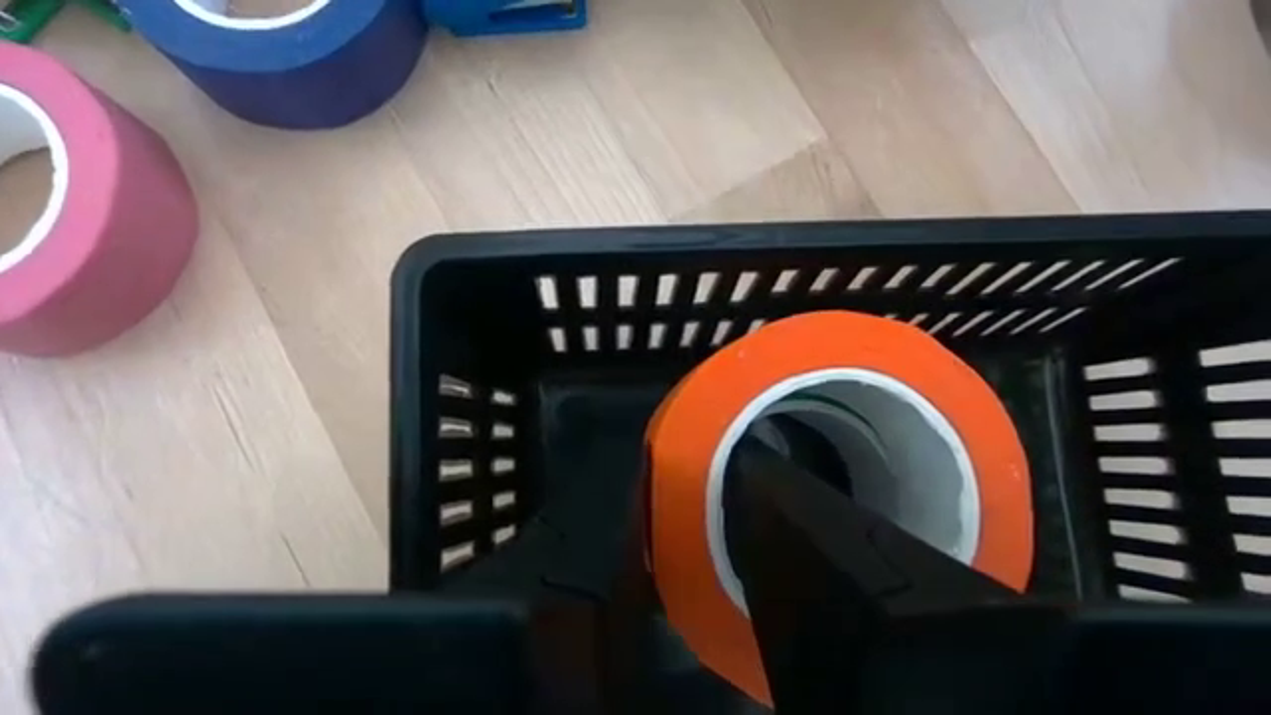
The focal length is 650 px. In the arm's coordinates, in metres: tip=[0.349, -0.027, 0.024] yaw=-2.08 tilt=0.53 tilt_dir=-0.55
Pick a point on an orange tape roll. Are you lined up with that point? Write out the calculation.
Orange tape roll: pixel (835, 358)
Going straight down, the gripper lands at: (695, 466)
Gap right in the picture ~ 0.018 m
Gap up in the picture ~ 0.016 m
Picture right, in the arm's axes = (cos(yaw), sin(yaw)) = (cos(-2.08), sin(-2.08)) = (-0.487, -0.873)
Picture up, in the arm's axes = (-sin(yaw), cos(yaw)) = (0.873, -0.487)
Move = gap right * picture right + gap up * picture up = 0.018 * (-0.487, -0.873) + 0.016 * (0.873, -0.487) = (0.005, -0.024) m
Target = tip + move = (0.349, -0.027) + (0.005, -0.024) = (0.354, -0.051) m
Distance to move = sqrt(0.005**2 + (-0.024)**2) = 0.025 m
Lined up (within 0.02 m)? 0.025 >= 0.02, so no
